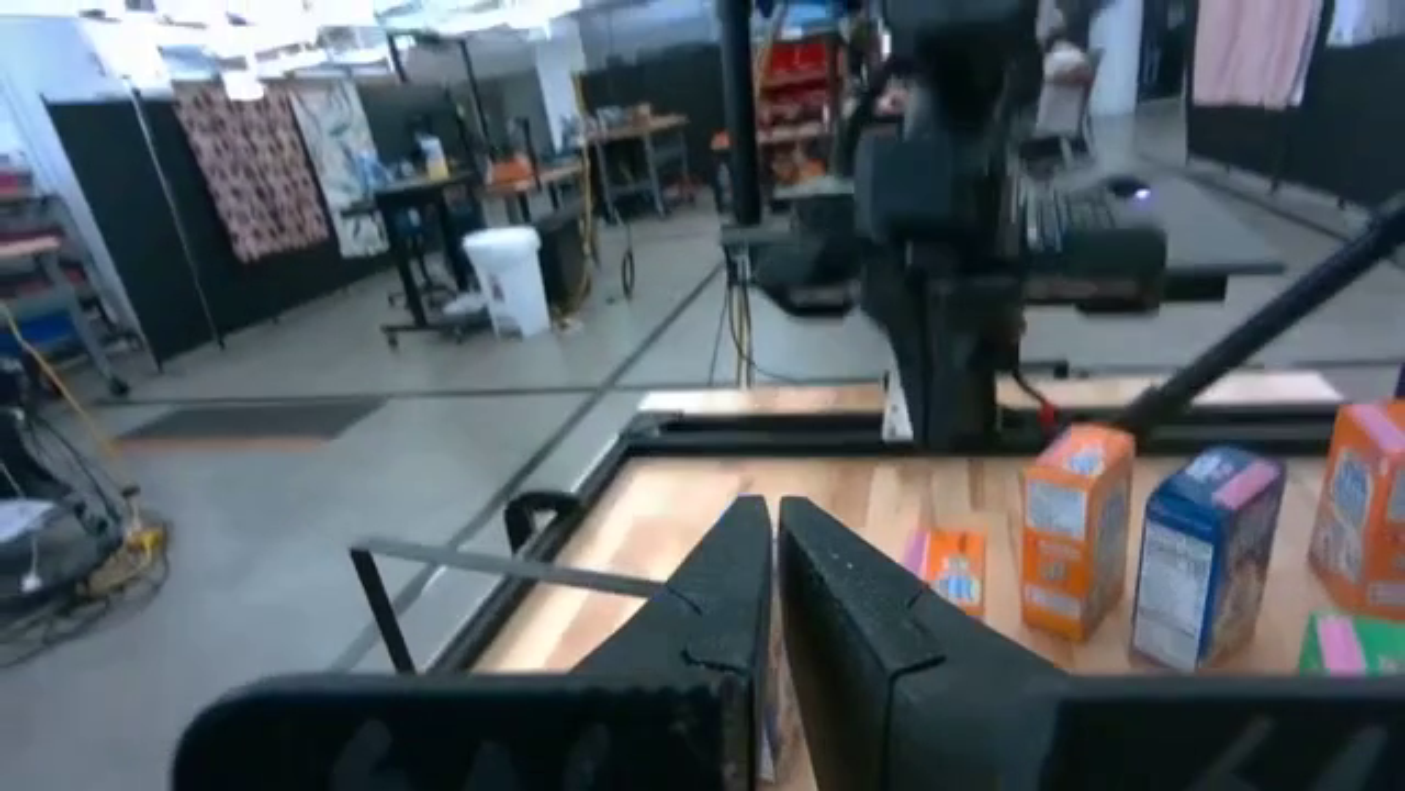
Operator: Give the depth of the blue cereal box located at (1212, 506) relative to the camera. (in m) Tell me briefly.
Robot: Roughly 0.384 m.
Operator: Roughly how long would you say the orange box located at (1081, 471) is in m? Tell me briefly.
Robot: Probably 0.139 m.
Operator: please estimate depth for the green box located at (1353, 647)
(in m) Tell me briefly.
Robot: 0.285 m, roughly.
